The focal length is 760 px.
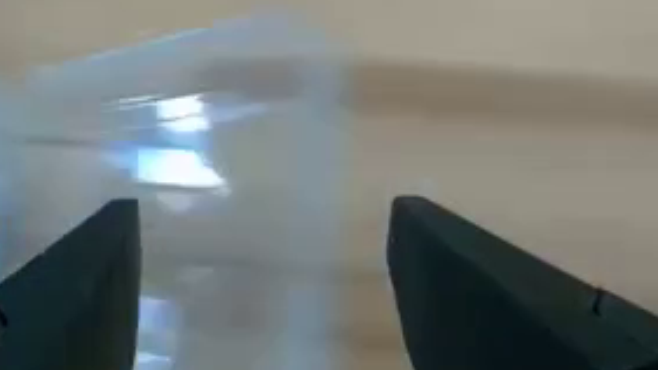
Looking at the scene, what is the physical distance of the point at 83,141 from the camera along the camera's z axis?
10.77 inches

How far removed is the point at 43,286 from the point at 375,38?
219 mm

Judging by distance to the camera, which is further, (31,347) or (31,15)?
(31,15)

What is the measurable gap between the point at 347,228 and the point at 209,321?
0.057 metres

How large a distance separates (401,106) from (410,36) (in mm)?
27

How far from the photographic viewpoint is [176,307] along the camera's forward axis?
0.858 ft

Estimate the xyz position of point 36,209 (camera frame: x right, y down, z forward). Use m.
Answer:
(-0.107, 0.009, 0.268)

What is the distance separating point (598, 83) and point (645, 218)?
0.048m

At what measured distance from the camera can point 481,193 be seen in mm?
268

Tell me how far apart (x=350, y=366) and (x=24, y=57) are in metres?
0.166

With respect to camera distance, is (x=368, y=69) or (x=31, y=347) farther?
(x=368, y=69)

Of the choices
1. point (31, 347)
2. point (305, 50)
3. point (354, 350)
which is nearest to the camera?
point (31, 347)

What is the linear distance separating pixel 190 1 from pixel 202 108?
1.73 inches

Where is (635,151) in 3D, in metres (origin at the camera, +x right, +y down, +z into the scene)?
(0.100, -0.012, 0.270)

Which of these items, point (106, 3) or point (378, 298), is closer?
point (378, 298)

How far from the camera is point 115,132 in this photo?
0.274 meters

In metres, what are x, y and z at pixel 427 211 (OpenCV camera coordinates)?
(0.012, 0.003, 0.103)

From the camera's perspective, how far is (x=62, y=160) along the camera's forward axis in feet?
0.893

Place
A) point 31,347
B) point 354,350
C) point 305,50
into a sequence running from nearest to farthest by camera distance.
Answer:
point 31,347
point 354,350
point 305,50

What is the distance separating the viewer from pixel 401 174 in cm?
27.0

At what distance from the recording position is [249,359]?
0.258 meters

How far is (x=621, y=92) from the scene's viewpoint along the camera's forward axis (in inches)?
10.78

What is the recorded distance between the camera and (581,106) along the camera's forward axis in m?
0.273
